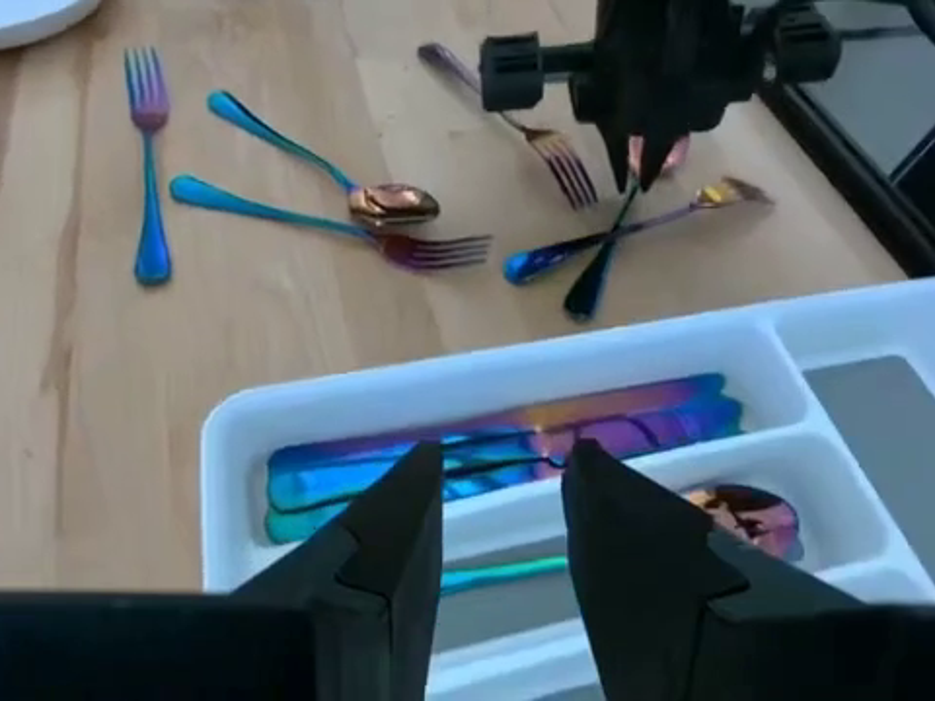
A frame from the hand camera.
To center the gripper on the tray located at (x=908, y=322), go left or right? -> Right.
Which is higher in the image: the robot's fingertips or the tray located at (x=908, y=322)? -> The tray located at (x=908, y=322).
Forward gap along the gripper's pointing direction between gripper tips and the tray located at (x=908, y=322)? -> ~226 mm.
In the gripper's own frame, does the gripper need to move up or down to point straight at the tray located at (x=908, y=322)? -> Down.
